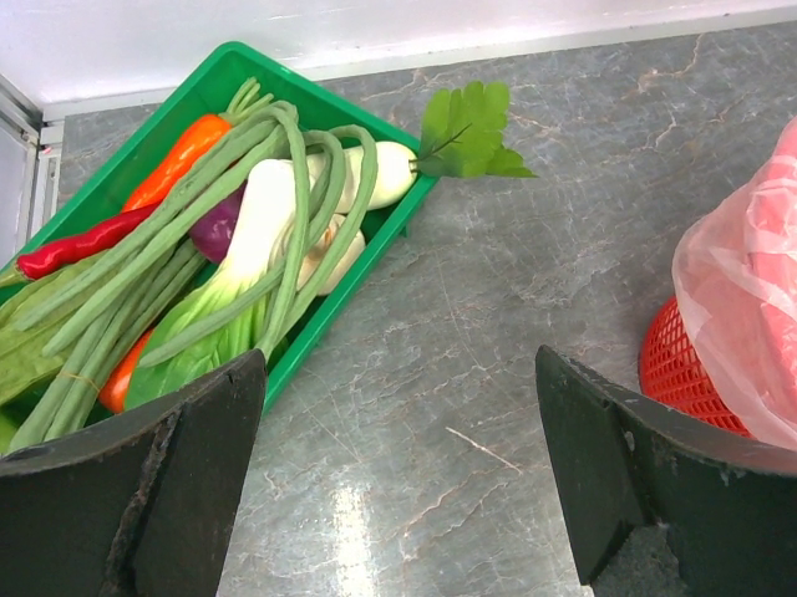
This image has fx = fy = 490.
- Picture-wise, does getting the pink bag at (735, 264) to the vegetable tray at (206, 92) require moving it down or up?
- Up.
- Would reaching the red basket at (674, 378) require the gripper fingertips to move farther than 16 cm in a straight line?
- Yep.
- Is the pink bag at (735, 264) sitting left or right of the vegetable tray at (206, 92) in the photo?
- Right.
- Against the pink bag at (735, 264) as a reference, what is the depth of the vegetable tray at (206, 92) relative to the camera? Answer farther or closer.
- Farther.
